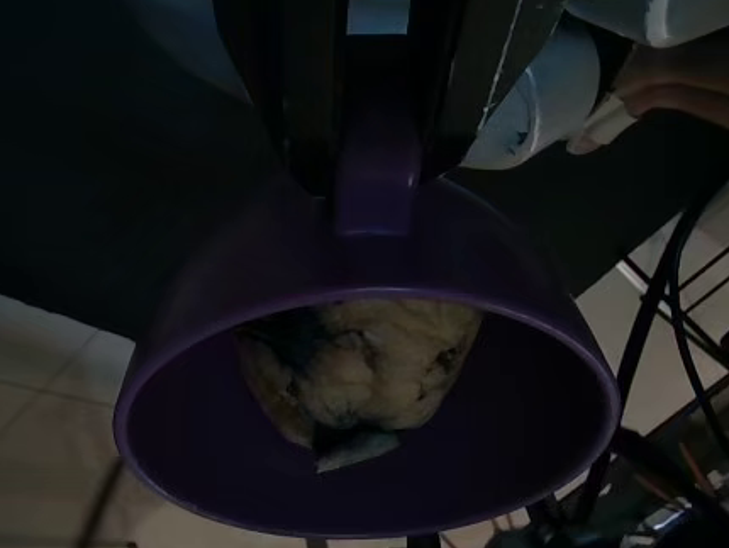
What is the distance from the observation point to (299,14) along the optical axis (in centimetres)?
6.6

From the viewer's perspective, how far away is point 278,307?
89 millimetres

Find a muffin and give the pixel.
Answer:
(350, 370)

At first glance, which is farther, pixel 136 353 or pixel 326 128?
pixel 136 353

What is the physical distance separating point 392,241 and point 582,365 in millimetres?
52

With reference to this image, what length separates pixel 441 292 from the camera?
3.49 inches

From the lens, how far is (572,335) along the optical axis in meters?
0.10

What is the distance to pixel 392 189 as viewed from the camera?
0.09m

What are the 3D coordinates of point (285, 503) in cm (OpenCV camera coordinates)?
(-1.8, 5.1, 15.5)

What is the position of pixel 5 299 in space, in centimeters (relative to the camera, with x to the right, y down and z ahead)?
(-49.4, 3.6, 91.3)

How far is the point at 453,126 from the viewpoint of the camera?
0.269 feet

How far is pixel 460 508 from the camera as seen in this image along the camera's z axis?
0.15m

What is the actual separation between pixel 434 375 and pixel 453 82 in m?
0.06

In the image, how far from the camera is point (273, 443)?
0.527 feet

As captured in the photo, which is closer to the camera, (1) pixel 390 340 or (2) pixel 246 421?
(1) pixel 390 340

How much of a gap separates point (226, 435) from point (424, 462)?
45mm

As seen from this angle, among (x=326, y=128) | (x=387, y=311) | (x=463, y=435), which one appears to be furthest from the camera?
(x=463, y=435)
